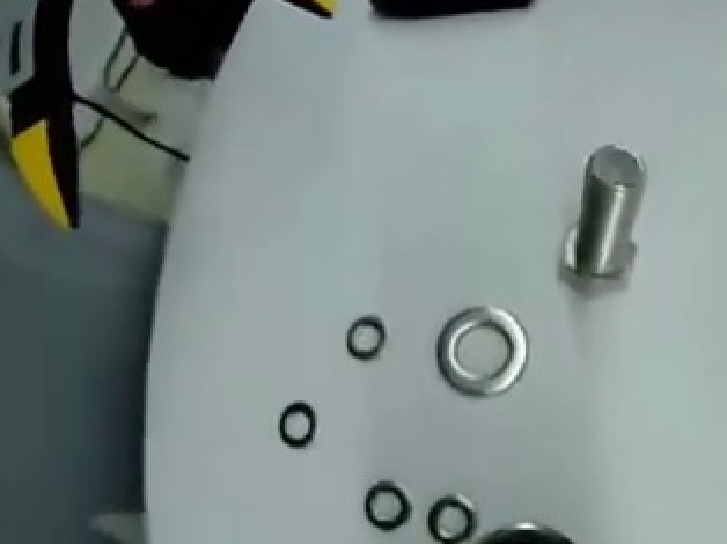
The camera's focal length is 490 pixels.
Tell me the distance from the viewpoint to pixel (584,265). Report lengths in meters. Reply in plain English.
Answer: Roughly 0.173 meters from the viewpoint.
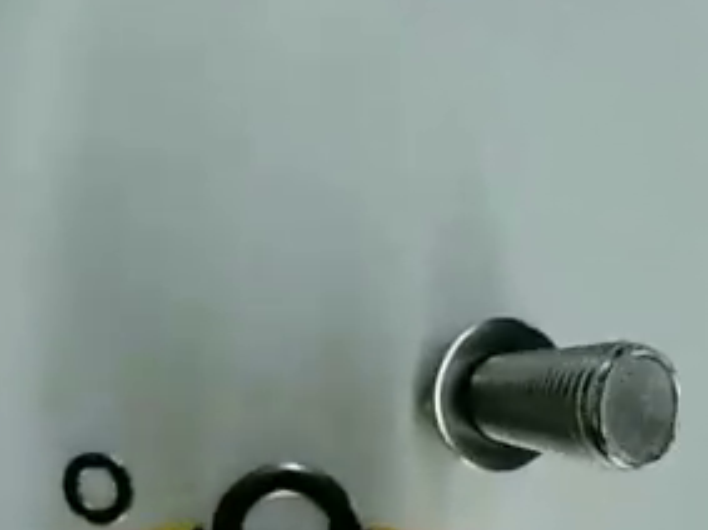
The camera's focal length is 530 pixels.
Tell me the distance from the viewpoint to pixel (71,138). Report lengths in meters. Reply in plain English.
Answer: Roughly 0.132 meters from the viewpoint.
